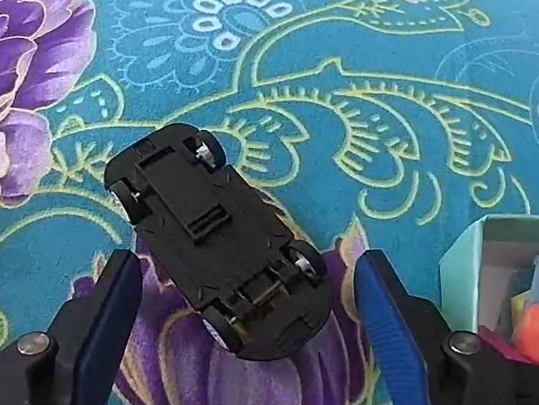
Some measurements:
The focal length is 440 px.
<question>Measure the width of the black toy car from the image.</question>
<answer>3.5 cm</answer>
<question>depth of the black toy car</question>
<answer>11.5 cm</answer>
